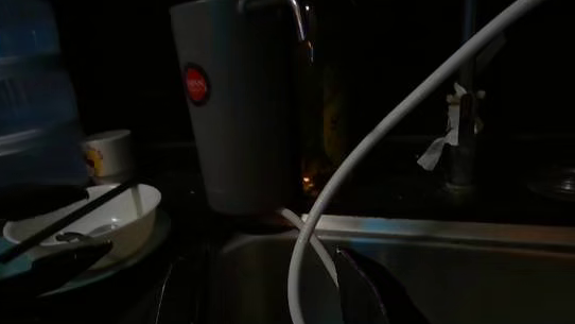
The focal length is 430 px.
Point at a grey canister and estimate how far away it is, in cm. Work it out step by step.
Location: (232, 106)
Edges: (190, 115), (295, 94)
Size in the image = sqrt((295 - 190)^2 + (115 - 94)^2) = 107 px
True size ≈ 12.3 cm
Distance from the camera = focal length * true size / size in the image = 430 * 12.3 / 107 = 49.4 cm
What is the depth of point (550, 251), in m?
0.410
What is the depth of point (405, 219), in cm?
48.0
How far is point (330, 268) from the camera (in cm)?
50.0
